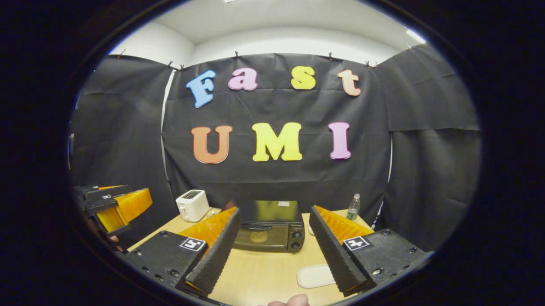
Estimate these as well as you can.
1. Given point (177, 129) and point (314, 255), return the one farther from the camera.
Point (177, 129)
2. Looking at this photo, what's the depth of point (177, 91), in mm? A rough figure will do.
835 millimeters
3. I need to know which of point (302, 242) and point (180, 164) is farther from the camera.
Point (180, 164)
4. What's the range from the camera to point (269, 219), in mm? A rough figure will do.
465 millimeters
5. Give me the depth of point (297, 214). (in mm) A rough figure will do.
498 millimeters
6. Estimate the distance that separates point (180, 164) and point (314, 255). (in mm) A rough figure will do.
1026 millimeters
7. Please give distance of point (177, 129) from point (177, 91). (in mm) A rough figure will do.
398 millimeters
